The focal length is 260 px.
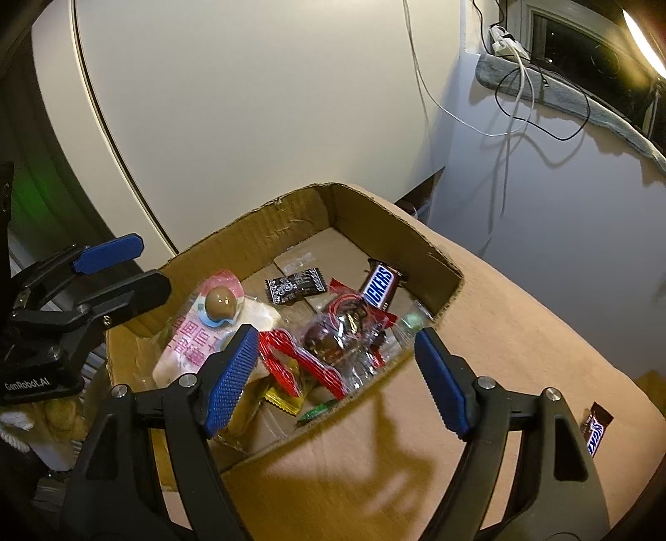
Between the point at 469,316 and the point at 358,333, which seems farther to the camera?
the point at 469,316

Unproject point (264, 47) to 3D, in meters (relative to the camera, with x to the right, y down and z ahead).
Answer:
(-0.066, -0.204, 0.173)

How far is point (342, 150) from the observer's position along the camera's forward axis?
33.3cm

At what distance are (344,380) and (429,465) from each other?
102 millimetres

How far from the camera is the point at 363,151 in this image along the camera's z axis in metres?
0.361

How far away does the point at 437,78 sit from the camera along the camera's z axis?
1.201 ft

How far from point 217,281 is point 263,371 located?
82 millimetres

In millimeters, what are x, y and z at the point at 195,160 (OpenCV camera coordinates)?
(-129, -94, 200)

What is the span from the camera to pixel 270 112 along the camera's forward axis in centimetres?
22.6

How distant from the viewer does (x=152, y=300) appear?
0.099m

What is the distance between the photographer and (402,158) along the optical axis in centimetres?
44.5

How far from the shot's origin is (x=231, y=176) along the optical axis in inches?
9.42

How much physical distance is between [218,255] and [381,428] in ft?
0.658

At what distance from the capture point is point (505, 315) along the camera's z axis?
195 millimetres

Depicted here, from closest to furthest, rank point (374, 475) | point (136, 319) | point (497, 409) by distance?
point (497, 409) → point (374, 475) → point (136, 319)

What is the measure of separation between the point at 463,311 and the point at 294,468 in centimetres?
18.9

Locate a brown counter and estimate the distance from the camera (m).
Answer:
(520,333), 0.180 m

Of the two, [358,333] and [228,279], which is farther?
[228,279]

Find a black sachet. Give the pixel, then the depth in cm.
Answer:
[296, 286], 22.0 cm
